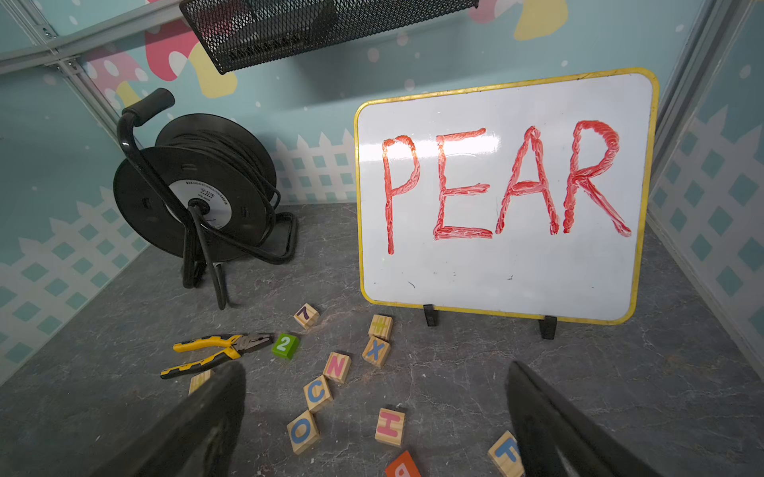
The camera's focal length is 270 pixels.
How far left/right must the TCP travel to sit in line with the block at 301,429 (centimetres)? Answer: left: 9.3 cm
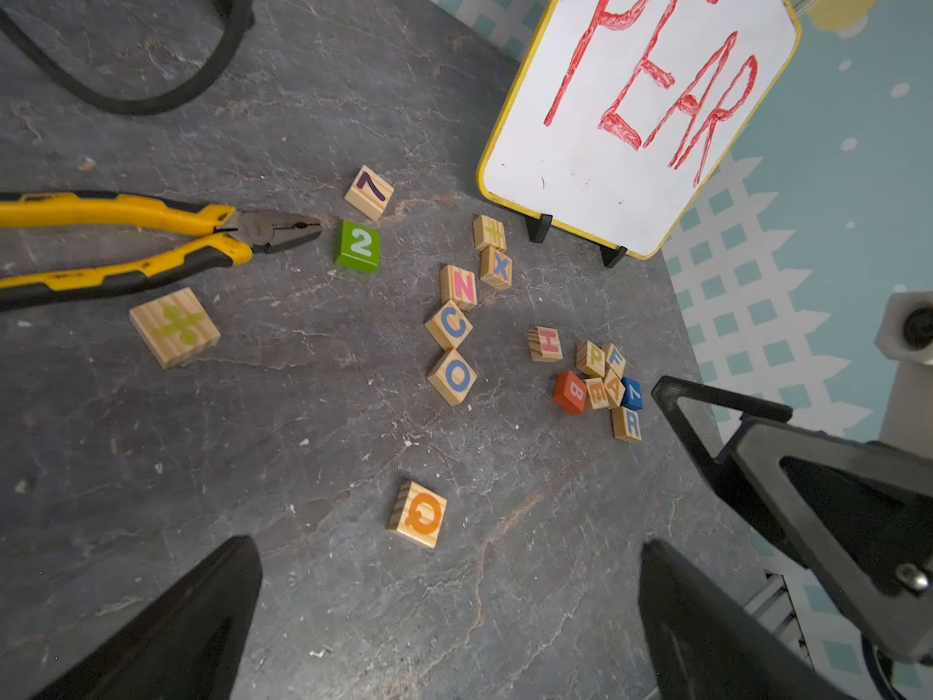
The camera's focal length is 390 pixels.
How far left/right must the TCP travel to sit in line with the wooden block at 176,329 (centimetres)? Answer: left: 13.9 cm
